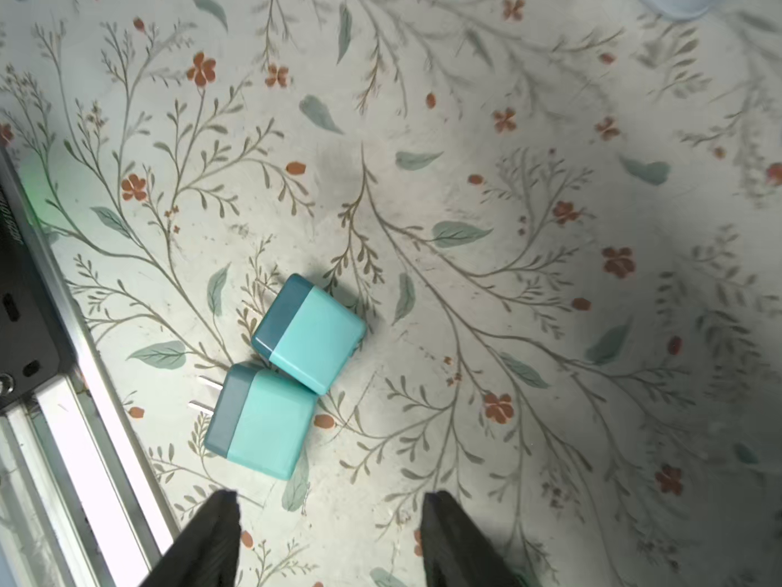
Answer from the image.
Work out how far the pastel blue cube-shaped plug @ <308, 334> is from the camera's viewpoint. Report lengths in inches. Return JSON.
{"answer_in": 7.1}
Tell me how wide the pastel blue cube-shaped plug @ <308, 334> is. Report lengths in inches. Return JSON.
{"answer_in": 1.7}
